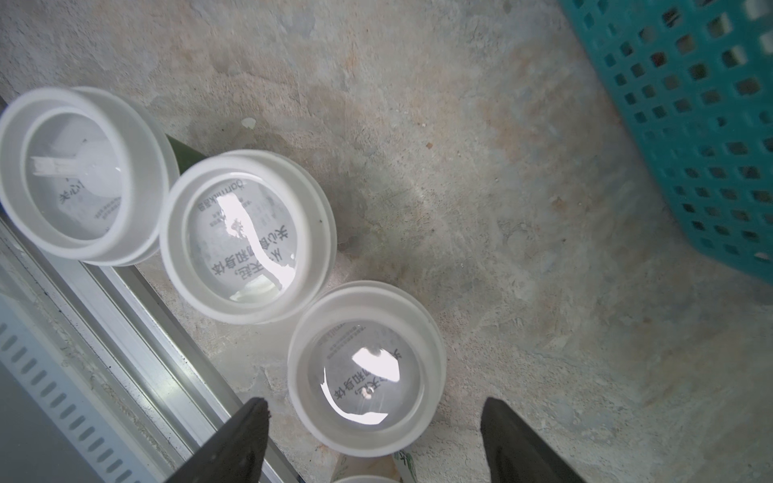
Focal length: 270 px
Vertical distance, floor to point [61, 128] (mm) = 76
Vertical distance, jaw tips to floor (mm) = 97
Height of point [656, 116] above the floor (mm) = 32
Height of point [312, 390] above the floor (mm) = 70
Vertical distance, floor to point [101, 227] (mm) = 76
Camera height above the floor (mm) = 184
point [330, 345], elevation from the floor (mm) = 67
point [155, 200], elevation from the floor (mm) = 74
